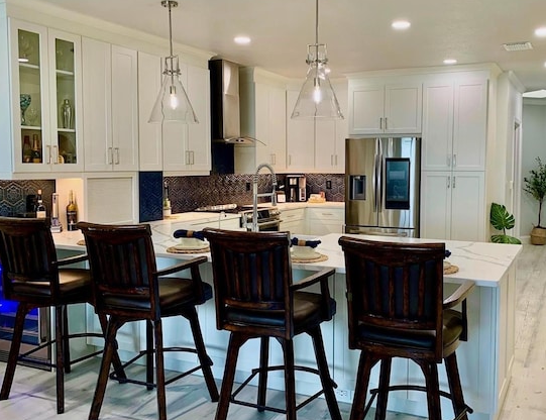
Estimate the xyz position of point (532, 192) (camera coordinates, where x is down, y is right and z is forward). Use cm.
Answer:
(-30, 446, 978)

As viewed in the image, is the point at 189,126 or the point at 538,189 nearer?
the point at 189,126

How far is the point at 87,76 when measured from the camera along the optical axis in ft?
14.3

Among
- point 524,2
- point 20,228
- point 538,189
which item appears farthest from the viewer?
point 538,189

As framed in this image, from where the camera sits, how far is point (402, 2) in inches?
150

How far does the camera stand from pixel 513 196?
7.79 metres

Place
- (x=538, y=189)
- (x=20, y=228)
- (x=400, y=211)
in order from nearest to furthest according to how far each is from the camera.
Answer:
(x=20, y=228) < (x=400, y=211) < (x=538, y=189)

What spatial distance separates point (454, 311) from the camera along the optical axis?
108 inches

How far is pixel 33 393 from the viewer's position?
11.2 ft

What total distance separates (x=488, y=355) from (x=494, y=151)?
162 inches

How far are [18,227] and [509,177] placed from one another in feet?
18.9

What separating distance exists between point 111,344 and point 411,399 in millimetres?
1609

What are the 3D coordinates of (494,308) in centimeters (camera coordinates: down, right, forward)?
(49, 110, 283)

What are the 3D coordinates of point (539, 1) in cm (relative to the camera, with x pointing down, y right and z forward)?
(-137, 175, 375)

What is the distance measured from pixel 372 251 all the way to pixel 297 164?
511 cm

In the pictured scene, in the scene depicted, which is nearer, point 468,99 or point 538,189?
point 468,99

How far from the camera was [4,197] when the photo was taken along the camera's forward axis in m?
4.13

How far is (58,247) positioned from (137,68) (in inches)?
70.1

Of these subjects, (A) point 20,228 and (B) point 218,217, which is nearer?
(A) point 20,228

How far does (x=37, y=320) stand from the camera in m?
3.81

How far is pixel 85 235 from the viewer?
9.46 ft

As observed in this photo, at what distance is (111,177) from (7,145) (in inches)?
36.9

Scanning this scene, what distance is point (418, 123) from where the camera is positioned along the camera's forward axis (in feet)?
21.0
